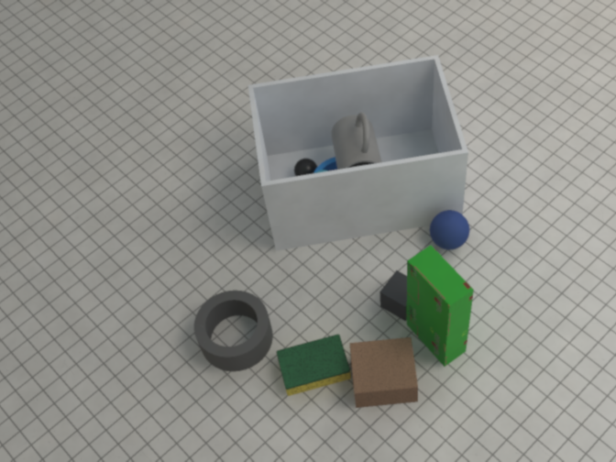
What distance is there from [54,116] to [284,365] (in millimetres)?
678

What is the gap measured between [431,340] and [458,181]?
0.244 meters

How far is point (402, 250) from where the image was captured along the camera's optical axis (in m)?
1.363

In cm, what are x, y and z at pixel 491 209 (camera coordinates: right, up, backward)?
(29.5, 3.5, -139.1)

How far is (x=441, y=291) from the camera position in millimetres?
1110

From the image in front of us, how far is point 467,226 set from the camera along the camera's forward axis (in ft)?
4.340

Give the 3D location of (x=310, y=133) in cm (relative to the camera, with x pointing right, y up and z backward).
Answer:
(0.4, 16.3, -145.9)

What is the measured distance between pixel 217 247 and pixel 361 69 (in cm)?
36.1

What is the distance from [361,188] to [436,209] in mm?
143

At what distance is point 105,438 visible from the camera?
1.234 meters

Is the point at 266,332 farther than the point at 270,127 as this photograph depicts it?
No

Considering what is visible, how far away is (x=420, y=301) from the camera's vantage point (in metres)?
1.182

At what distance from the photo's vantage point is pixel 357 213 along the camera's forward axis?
52.37 inches

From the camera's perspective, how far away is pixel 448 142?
1350 mm

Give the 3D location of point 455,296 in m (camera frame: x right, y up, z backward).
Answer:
(0.187, -0.083, -1.105)

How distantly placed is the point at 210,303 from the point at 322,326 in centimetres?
16.9

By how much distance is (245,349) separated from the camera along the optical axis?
123.8cm

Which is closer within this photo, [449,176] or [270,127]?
[449,176]

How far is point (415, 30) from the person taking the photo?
5.361ft

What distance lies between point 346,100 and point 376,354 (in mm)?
429
